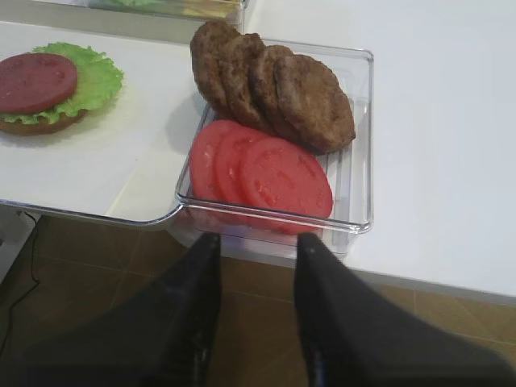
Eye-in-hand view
From the camera's perspective, if the gripper moves sideways to knock the patty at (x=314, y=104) aside, is the gripper side farthest from the patty its left or right?
left

Relative to the patty, does the gripper go away from or toward it when sliding slightly left in the camera's view?
away from

